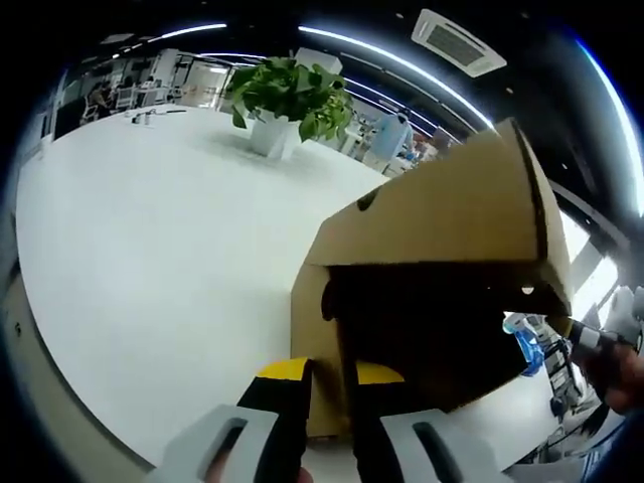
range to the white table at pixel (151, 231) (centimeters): 18.8
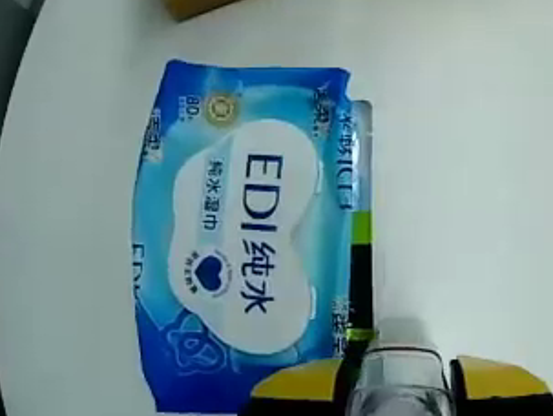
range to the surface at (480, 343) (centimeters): 18.4
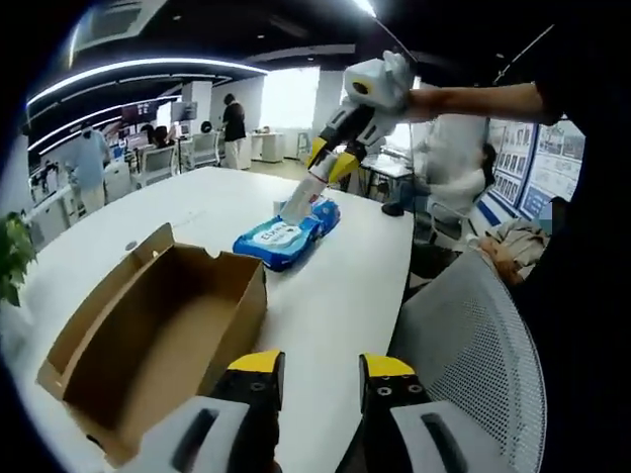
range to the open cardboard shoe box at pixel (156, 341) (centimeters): 21.1
